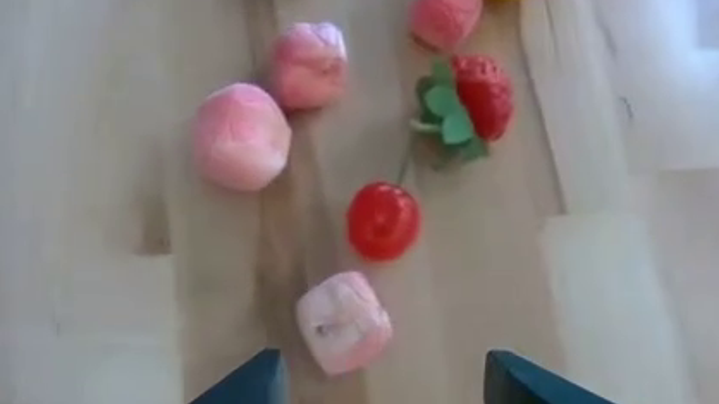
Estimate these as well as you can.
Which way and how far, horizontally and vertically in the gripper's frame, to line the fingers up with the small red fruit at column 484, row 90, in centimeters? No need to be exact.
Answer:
It's 4 cm right and 5 cm up in the gripper's frame.
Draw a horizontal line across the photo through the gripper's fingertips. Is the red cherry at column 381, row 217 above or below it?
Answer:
In the photo, the red cherry at column 381, row 217 is above the gripper's fingertips.
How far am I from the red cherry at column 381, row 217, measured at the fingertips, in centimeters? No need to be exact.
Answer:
roughly 8 cm
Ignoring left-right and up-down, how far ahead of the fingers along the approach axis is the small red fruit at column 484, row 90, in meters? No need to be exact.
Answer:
0.10 m along the approach axis.
